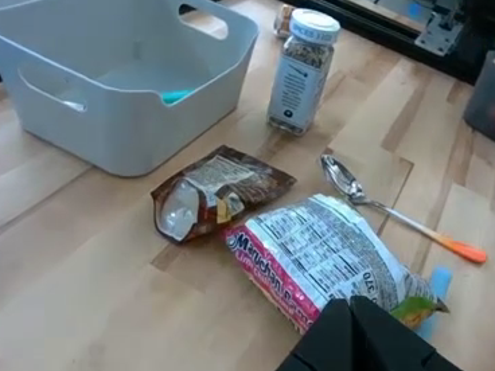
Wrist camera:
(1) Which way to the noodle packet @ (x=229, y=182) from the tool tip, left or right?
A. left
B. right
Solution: A
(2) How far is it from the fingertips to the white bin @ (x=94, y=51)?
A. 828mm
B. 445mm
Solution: B
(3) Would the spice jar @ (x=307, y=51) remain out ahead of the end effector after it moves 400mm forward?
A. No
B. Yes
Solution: A
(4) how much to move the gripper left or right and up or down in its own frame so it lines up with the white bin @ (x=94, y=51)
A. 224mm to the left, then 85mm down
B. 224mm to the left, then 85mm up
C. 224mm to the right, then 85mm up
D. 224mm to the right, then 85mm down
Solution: B
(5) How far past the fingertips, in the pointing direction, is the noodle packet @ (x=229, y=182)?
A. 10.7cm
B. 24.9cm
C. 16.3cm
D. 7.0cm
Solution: B
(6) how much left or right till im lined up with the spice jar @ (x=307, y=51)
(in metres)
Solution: 0.011m to the left
